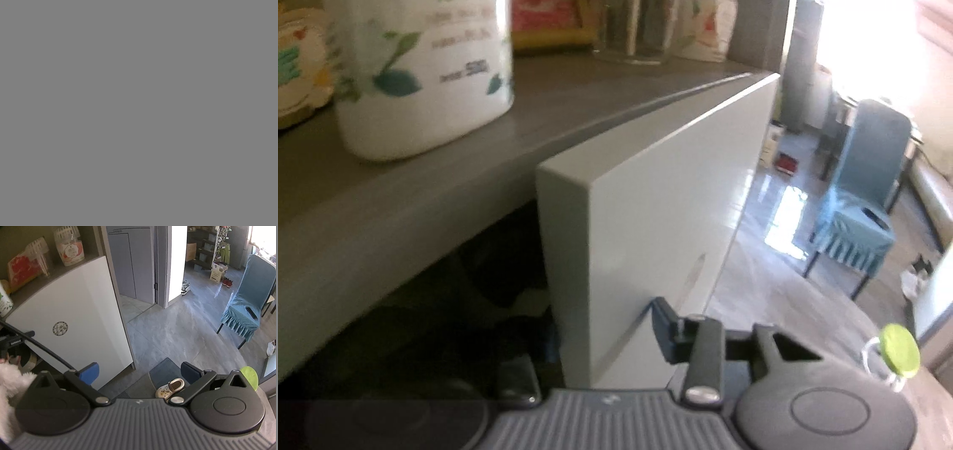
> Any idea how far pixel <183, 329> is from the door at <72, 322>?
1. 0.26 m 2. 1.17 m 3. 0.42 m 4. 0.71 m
2
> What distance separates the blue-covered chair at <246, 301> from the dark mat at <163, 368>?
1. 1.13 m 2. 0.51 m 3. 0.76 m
1
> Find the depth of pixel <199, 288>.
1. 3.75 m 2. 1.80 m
2
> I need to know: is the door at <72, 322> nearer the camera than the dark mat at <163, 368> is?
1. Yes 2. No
1
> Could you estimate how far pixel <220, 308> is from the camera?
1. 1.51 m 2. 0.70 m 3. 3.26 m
1
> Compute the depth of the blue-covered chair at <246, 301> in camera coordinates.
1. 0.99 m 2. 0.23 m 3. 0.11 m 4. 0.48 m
1
